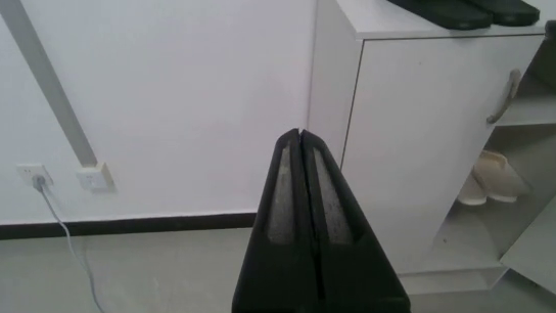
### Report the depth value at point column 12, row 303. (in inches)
Close to 37.1 in.

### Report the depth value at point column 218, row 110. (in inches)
Close to 33.0 in.

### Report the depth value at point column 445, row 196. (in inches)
Close to 28.0 in.

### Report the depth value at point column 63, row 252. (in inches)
Close to 41.2 in.

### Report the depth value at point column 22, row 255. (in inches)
Close to 40.6 in.

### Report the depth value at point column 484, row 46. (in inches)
Close to 18.9 in.

